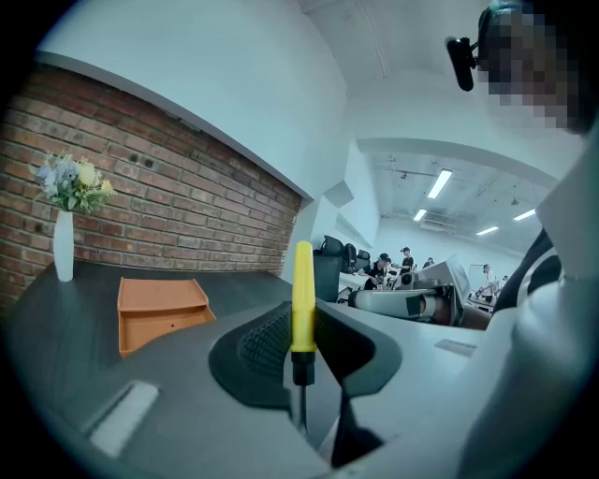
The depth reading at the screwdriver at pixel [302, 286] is 11 centimetres.
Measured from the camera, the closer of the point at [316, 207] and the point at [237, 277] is the point at [237, 277].
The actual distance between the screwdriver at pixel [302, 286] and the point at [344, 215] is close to 183 centimetres.
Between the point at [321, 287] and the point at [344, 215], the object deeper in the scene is the point at [344, 215].
